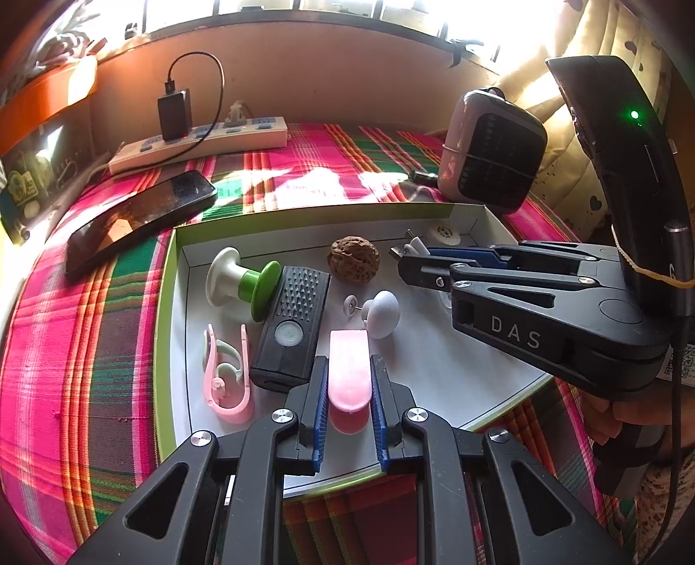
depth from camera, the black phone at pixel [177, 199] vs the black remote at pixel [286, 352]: farther
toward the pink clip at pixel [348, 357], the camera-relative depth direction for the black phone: closer
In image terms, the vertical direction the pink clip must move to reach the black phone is up.
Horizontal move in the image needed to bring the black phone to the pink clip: right.
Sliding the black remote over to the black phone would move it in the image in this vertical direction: up.
